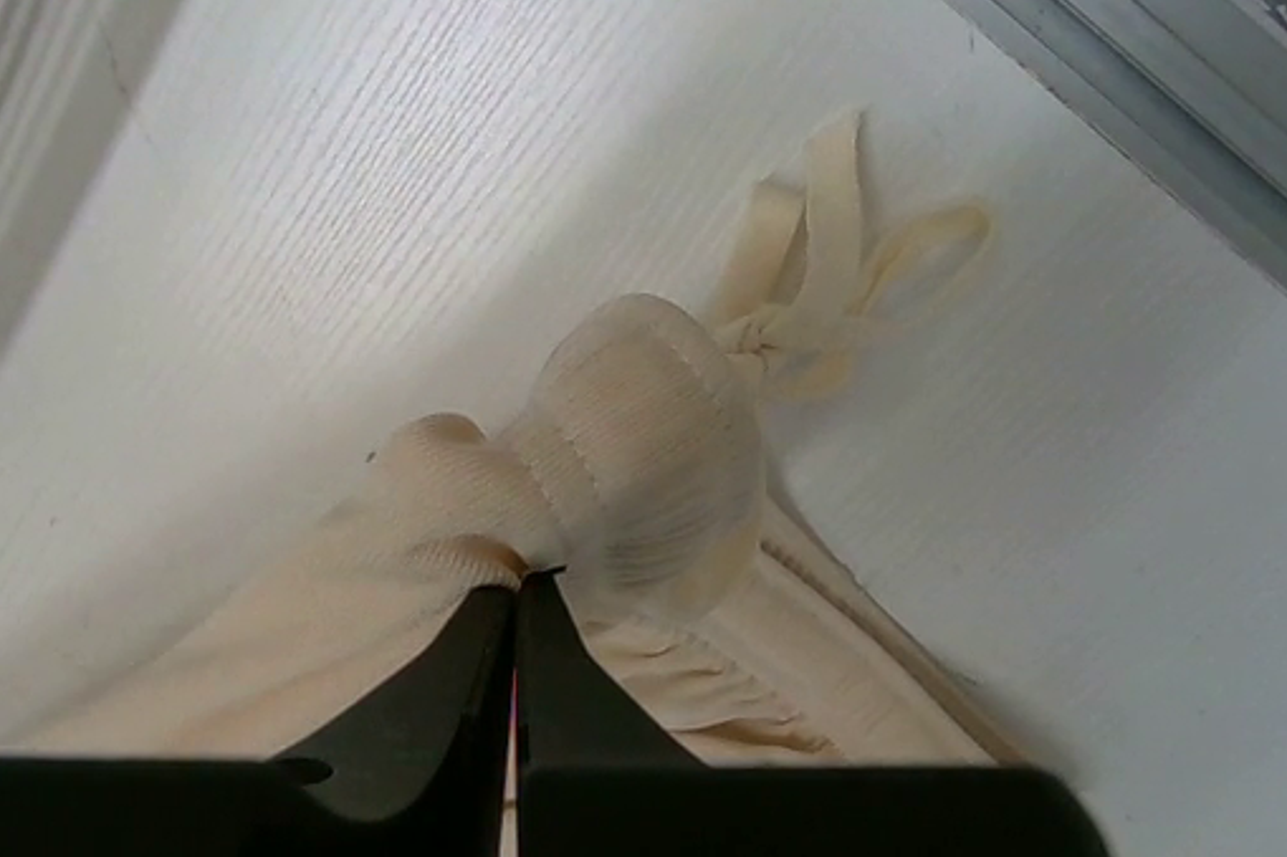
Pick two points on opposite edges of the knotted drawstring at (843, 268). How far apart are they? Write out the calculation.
Physical span ≈ 5.4 cm
Endpoints: (766, 183), (901, 333)
Span in the image = √((901 − 766)² + (333 − 183)²) = 202 px
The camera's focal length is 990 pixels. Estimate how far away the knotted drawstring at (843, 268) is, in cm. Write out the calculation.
Depth = focal length × physical span / span in the image = 990 × 5.4 / 202 = 26.5 cm
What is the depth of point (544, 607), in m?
0.124
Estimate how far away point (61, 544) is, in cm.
33.6
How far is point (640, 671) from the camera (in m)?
0.282
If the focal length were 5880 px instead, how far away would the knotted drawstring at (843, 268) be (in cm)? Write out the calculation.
Depth = focal length × physical span / span in the image = 5880 × 5.4 / 202 = 157.2 cm
